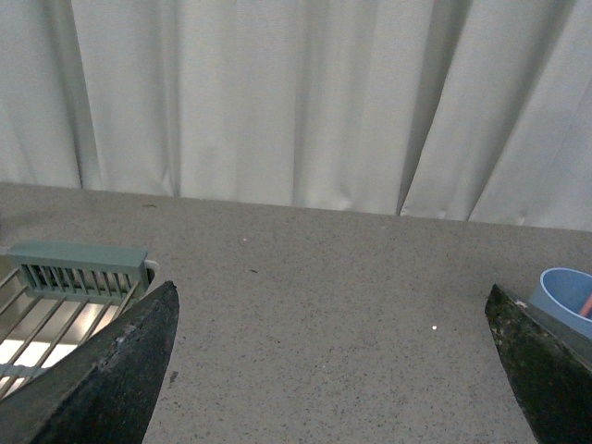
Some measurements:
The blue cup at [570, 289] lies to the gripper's right.
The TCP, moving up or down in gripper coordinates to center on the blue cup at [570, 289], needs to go 19.1 cm down.
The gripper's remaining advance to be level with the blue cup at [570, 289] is 23.7 cm.
